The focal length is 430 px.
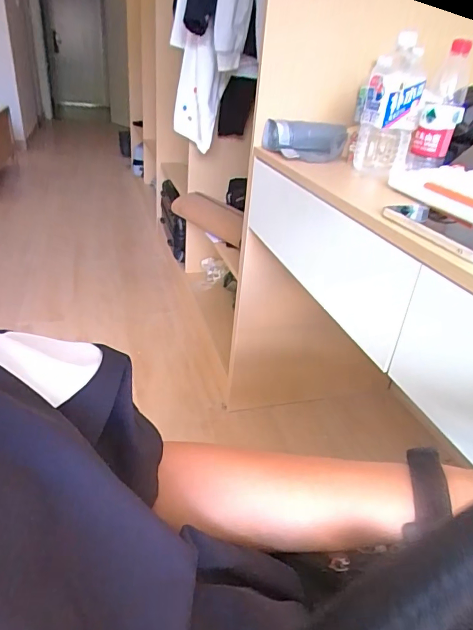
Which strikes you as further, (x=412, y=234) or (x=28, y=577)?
(x=412, y=234)

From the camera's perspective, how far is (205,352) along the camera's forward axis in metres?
1.61

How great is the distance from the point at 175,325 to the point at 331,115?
1.05m

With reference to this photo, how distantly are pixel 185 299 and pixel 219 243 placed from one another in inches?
23.17

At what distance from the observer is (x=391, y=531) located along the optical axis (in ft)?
0.88

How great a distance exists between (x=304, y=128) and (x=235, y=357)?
71.8 centimetres

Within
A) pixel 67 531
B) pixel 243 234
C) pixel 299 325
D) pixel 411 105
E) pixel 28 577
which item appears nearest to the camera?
pixel 28 577

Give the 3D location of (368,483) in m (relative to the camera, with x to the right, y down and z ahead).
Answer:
(0.086, 0.110, 0.280)

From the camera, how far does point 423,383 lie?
1.676ft

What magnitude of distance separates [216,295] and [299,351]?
56.0 centimetres

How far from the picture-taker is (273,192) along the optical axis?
3.279ft

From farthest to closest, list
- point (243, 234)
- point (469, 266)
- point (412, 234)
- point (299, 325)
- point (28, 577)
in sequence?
point (299, 325)
point (243, 234)
point (412, 234)
point (469, 266)
point (28, 577)

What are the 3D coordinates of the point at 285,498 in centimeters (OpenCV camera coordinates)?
(3.2, 12.2, 28.4)

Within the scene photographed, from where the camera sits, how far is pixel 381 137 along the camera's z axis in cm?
77.9

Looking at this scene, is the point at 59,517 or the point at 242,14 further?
the point at 242,14

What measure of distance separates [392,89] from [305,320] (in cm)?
68.5

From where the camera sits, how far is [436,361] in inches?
19.45

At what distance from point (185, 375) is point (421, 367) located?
1050mm

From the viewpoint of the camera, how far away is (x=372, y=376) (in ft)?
4.32

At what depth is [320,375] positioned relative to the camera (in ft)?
4.45

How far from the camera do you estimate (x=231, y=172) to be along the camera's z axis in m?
1.67

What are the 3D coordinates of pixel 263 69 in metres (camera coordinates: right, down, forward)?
(0.064, -0.573, 1.003)

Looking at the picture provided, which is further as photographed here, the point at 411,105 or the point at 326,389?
the point at 326,389
